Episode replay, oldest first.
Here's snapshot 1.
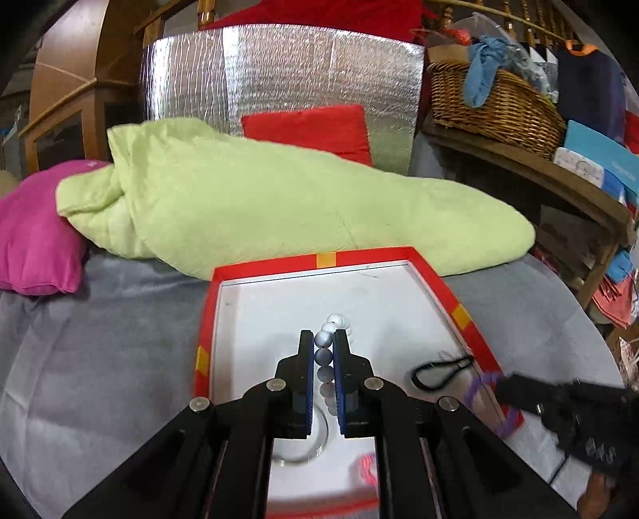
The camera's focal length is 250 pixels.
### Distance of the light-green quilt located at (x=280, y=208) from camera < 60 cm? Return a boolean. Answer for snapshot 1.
True

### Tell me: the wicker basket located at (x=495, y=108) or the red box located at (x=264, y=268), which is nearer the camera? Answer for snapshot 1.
The red box

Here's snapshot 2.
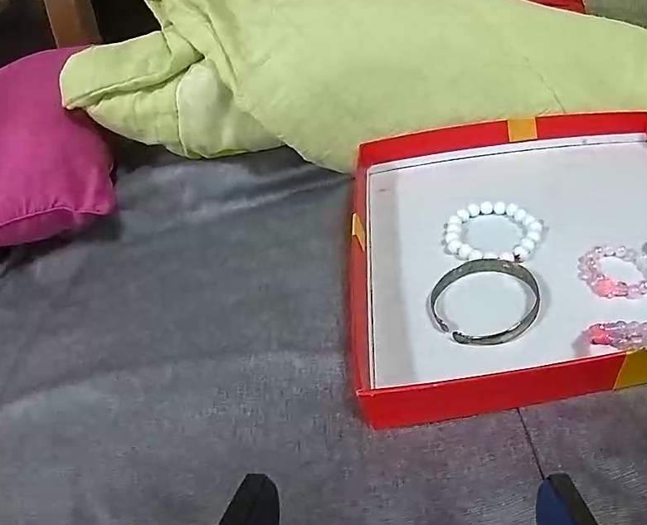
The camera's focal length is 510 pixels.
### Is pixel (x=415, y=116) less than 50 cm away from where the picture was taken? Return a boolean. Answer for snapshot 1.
False

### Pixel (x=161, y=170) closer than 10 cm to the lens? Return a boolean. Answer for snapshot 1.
False

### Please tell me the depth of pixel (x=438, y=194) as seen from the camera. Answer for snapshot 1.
37.7 cm

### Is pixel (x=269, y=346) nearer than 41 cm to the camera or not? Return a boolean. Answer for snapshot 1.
True

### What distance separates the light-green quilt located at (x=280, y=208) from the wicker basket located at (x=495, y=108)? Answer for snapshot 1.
64.1 cm

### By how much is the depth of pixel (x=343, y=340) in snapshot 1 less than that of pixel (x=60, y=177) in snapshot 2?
33.4 cm

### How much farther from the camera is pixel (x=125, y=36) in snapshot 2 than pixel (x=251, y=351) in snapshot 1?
65.8 cm

